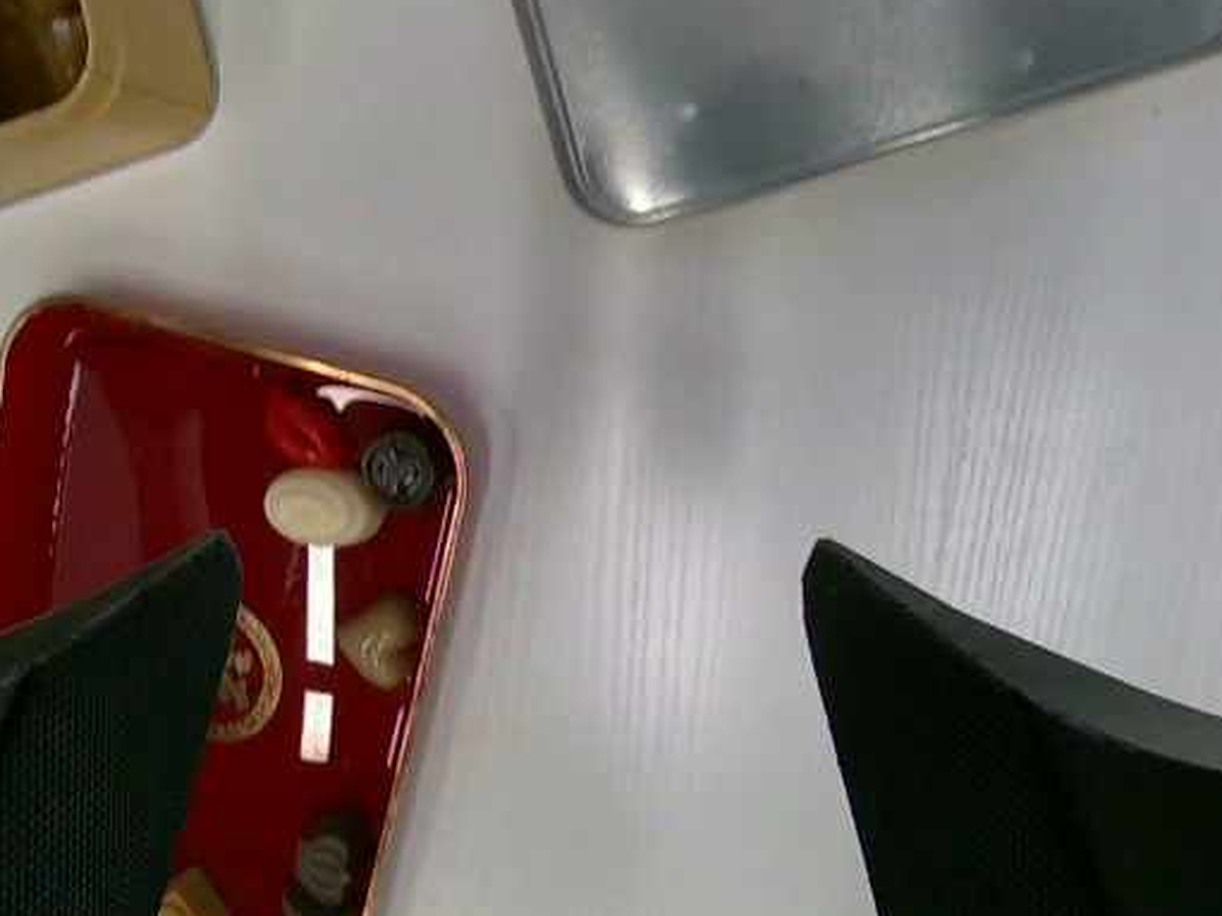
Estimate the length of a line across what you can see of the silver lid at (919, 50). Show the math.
Real size ~ 17.9 cm
Edges: (527, 50), (1220, 50)
Apparent size = 1220 - 527 = 693 px
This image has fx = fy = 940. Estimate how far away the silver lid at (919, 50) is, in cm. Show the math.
Depth = focal length * real size / apparent size = 940 * 17.9 / 693 = 24.3 cm
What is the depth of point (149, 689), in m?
0.116
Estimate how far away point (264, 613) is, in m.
0.320
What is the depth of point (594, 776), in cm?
30.4
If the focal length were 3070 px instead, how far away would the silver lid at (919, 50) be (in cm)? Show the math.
Depth = focal length * real size / apparent size = 3070 * 17.9 / 693 = 79.3 cm
